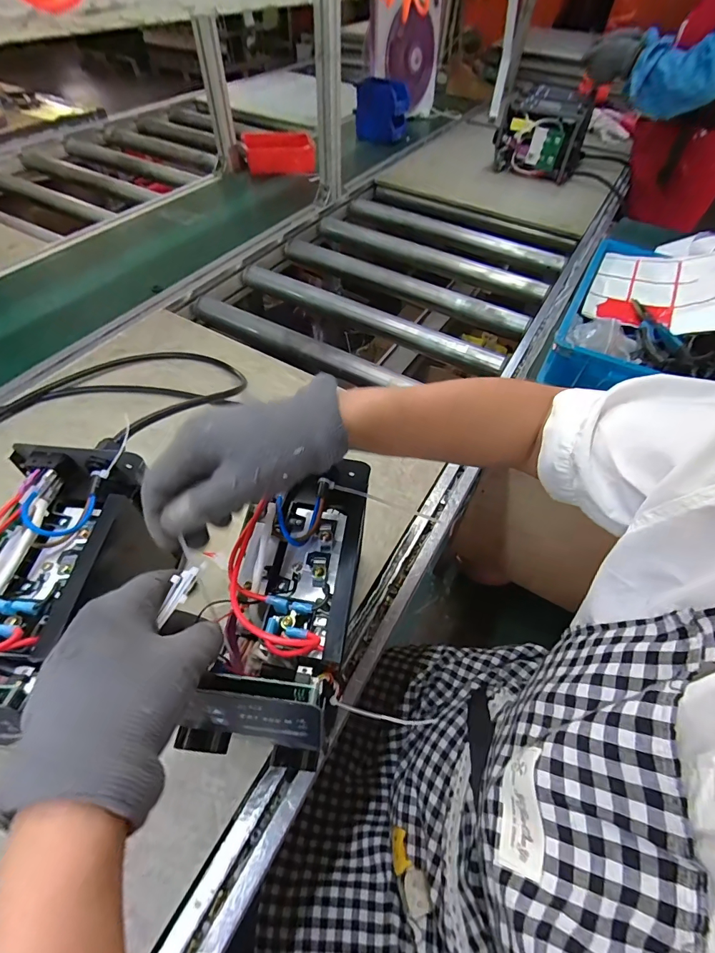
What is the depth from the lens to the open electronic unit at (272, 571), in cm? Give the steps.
Edges: (343, 461), (279, 754)
True size parallel to the image plane ≈ 22.9 cm
Apparent size = √((343 − 279)² + (754 − 461)²) = 300 px
Focal length ≈ 400 px
Distance from the camera = focal length × true size ÷ apparent size = 400 × 22.9 ÷ 300 = 30.5 cm
